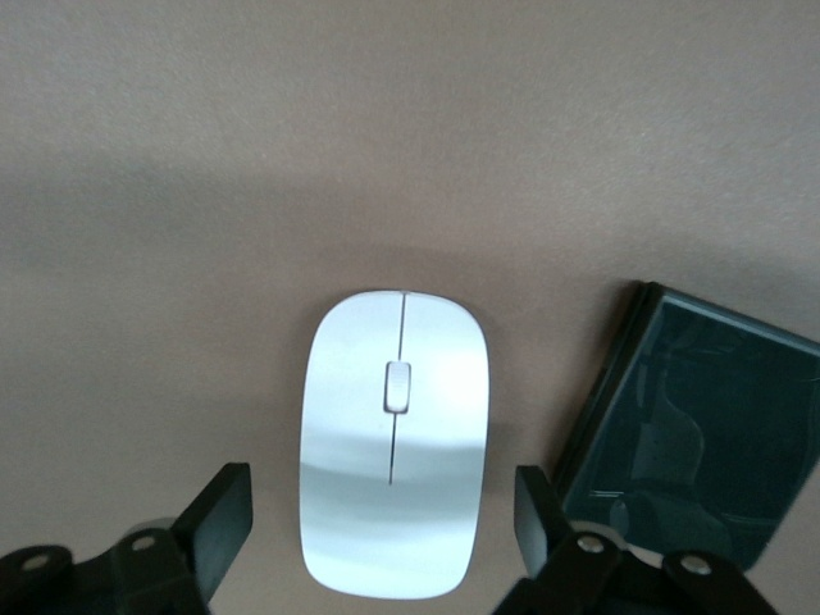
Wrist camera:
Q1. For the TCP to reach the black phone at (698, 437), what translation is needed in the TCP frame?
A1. 100 millimetres to the right / 24 millimetres up / 6 millimetres back

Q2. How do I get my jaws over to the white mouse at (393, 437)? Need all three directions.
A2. 4 millimetres to the right / 27 millimetres up / 15 millimetres back

